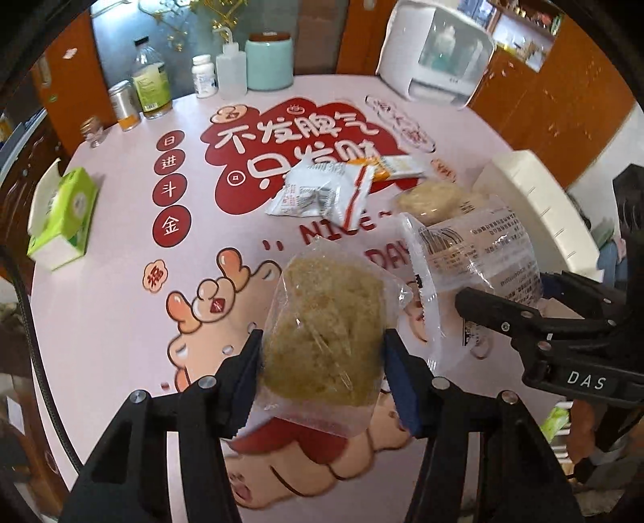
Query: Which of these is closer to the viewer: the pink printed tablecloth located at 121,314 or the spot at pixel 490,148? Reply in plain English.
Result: Looking at the pink printed tablecloth located at 121,314 and the spot at pixel 490,148, the camera sits closer to the pink printed tablecloth located at 121,314.
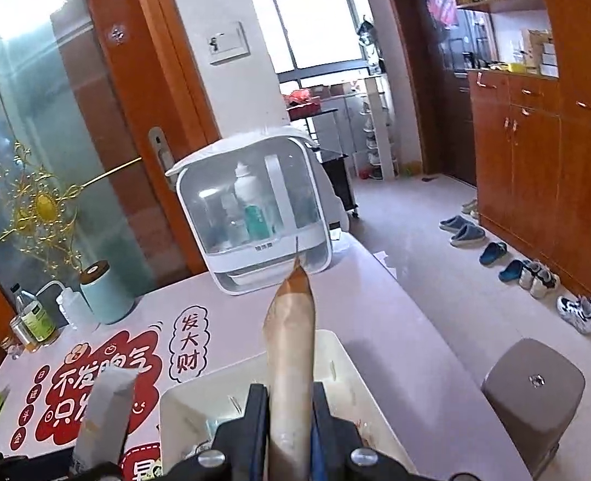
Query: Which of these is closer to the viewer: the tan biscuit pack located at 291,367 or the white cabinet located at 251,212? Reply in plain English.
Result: Looking at the tan biscuit pack located at 291,367 and the white cabinet located at 251,212, the camera sits closer to the tan biscuit pack.
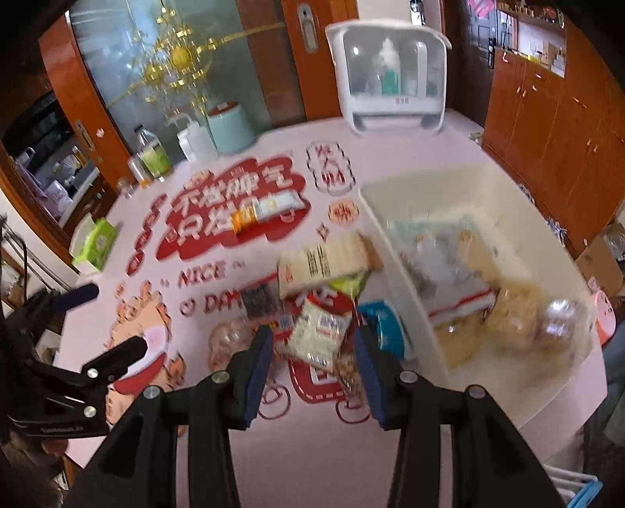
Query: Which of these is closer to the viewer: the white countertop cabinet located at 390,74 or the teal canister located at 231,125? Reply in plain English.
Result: Looking at the white countertop cabinet located at 390,74 and the teal canister located at 231,125, the camera sits closer to the white countertop cabinet.
